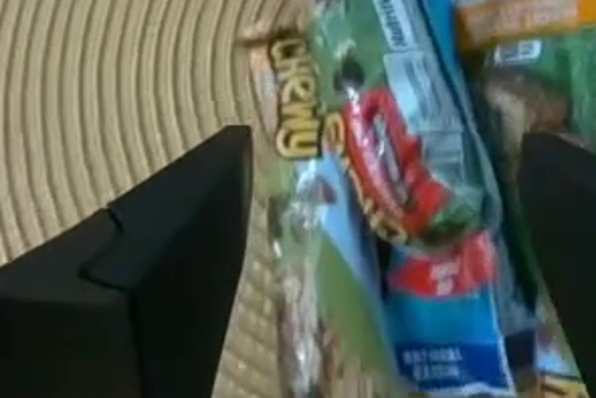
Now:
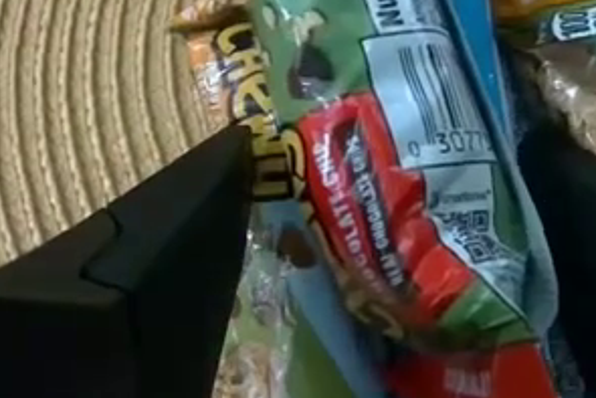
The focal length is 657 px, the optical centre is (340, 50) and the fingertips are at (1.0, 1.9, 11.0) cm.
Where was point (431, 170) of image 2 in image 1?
[426, 136]
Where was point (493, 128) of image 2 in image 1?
[463, 111]
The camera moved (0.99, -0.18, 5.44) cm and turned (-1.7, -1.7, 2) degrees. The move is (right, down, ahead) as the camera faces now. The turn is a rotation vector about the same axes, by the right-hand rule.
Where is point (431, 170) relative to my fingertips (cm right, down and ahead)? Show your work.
Same point in image 1: (426, 136)
Lens distortion: small
With the camera's turn undone = (426, 136) rotated by (1.7, 1.7, -2) degrees = (448, 113)
Shift in y = 113 − 170 = -57 px
Pixels from centre = 113 − 50 = 63 px
Depth = (focal length × move down − pixels from centre × move ahead) ÷ shift = (657 × (-0.18) − 63 × 5.44) ÷ (-57) = (-118.26 − 342.72) ÷ (-57) = -460.98 ÷ (-57) = 8.1 cm
Right of the camera = (x − centre x) × depth ÷ focal length = (431 − 340) × 8.1 ÷ 657 = 1.1 cm
Down from the camera = (y − centre y) × depth ÷ focal length = (170 − 50) × 8.1 ÷ 657 = 1.5 cm
From the fingertips = (right, down, depth) − fingertips = (1.1, 1.5, 8.1) − (1.0, 1.9, 11.0) = (0.1, -0.4, -2.9) cm
Is that point where the fingertips would close? maybe
